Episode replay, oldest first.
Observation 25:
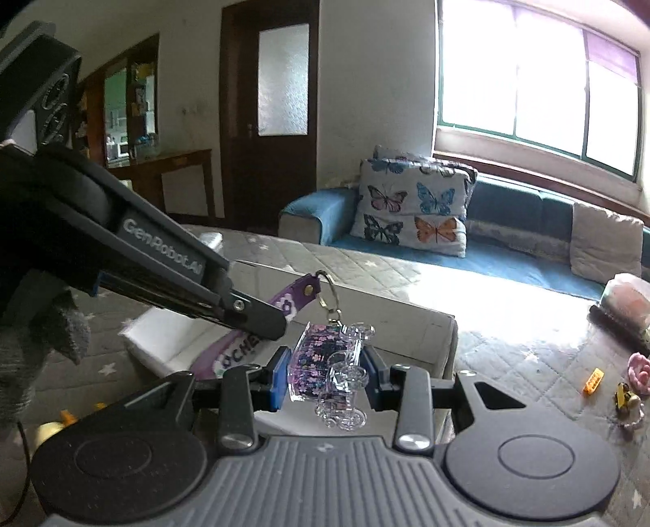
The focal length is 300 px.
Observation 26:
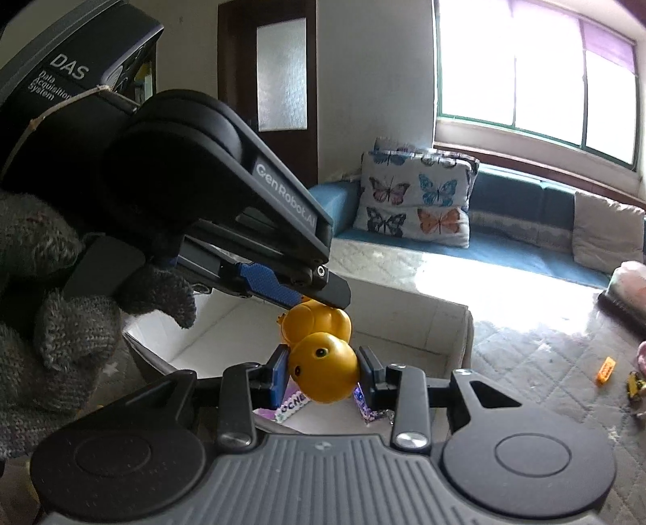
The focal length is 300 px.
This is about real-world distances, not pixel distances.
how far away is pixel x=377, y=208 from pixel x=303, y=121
roughly 1.15 meters
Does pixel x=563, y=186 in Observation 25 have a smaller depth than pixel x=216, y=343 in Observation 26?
no
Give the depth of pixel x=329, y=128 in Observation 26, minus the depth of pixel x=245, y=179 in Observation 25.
-0.61 meters
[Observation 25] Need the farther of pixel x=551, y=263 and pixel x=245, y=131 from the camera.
pixel x=245, y=131
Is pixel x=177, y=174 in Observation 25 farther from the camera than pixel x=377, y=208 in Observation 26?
yes
